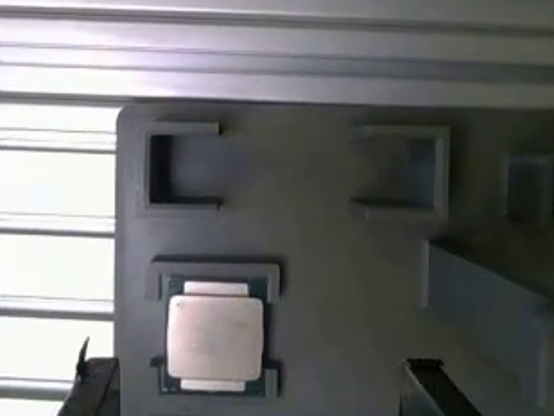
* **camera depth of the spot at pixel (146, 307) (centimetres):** 32.6
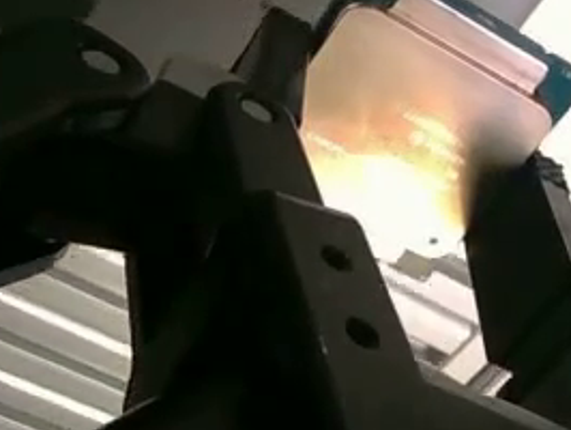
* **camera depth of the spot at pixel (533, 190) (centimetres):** 13.6
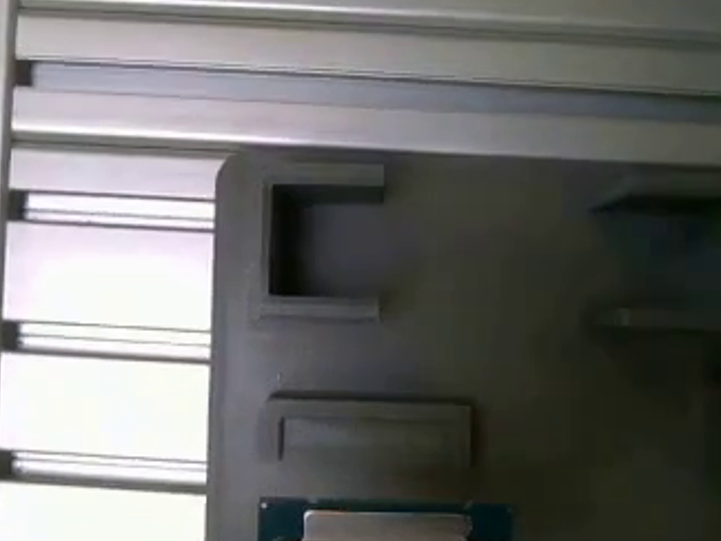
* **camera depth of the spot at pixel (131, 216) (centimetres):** 26.4
